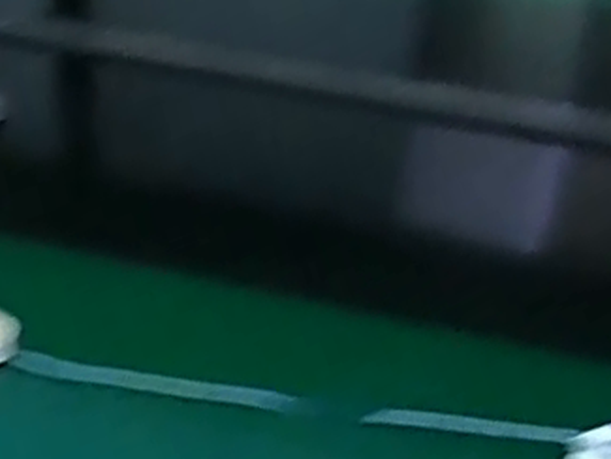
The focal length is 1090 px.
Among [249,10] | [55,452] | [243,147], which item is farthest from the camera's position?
[249,10]

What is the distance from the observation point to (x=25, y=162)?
156.5 centimetres

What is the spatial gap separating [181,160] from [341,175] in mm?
277

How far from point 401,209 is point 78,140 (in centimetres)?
58.2

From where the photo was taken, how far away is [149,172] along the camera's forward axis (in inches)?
66.46

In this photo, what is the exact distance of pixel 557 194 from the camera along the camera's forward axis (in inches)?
62.93

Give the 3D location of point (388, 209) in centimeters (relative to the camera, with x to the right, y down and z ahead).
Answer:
(14.1, -3.4, 186.3)

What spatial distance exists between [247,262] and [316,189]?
18.9 centimetres

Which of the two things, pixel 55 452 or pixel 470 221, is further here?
pixel 470 221

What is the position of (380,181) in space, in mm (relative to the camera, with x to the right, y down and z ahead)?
(126, -80, 1835)

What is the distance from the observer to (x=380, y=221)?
6.178 ft

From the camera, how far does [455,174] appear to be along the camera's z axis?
5.914 feet

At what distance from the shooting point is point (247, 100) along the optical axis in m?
1.631

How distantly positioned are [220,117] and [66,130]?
25.9 cm

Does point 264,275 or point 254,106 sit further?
point 264,275

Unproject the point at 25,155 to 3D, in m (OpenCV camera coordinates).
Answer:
(-0.398, -0.106, 1.559)

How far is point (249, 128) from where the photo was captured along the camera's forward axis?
1.665 metres

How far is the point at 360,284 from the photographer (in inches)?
76.95

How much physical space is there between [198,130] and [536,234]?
1.791 feet

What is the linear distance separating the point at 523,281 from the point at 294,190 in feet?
1.349

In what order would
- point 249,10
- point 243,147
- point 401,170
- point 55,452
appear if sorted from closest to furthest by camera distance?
point 55,452 → point 243,147 → point 401,170 → point 249,10

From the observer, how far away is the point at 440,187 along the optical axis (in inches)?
71.40
